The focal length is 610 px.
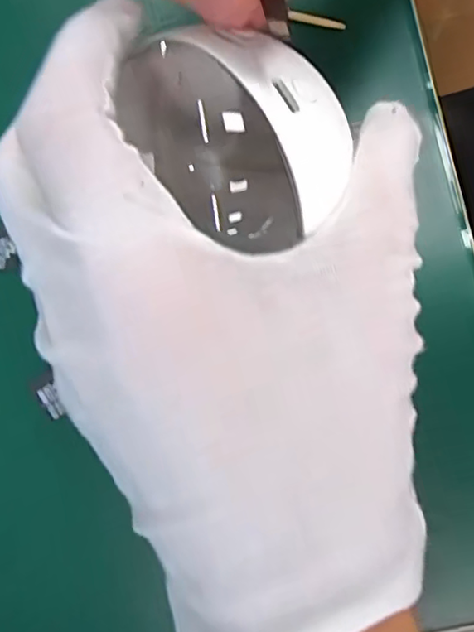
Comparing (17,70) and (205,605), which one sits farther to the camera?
(17,70)

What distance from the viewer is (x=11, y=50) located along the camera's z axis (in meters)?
0.22

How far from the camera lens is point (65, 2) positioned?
226 mm

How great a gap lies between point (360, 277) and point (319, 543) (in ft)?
0.19

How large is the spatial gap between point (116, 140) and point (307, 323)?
0.06 m

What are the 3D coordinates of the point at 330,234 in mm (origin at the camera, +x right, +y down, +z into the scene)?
(23, -20, 147)

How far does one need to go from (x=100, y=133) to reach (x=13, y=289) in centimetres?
9.9

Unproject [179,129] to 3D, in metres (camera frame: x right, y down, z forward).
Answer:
(-0.015, -0.048, 0.153)

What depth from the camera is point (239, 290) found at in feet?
0.43

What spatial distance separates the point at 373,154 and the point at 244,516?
9.4 cm

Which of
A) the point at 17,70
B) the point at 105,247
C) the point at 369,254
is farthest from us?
the point at 17,70

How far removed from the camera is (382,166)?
0.15 metres

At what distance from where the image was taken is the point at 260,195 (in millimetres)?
155

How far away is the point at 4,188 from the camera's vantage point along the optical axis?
0.477 ft

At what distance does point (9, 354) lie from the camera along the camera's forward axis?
0.21 m

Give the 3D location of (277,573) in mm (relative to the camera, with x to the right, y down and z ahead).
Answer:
(8, 53, 131)

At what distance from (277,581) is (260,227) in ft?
0.27

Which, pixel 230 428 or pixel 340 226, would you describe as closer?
pixel 230 428

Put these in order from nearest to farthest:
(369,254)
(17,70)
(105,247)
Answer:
(105,247) → (369,254) → (17,70)

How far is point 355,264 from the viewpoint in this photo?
0.471ft

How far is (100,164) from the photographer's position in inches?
5.00

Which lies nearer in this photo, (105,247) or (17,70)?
(105,247)
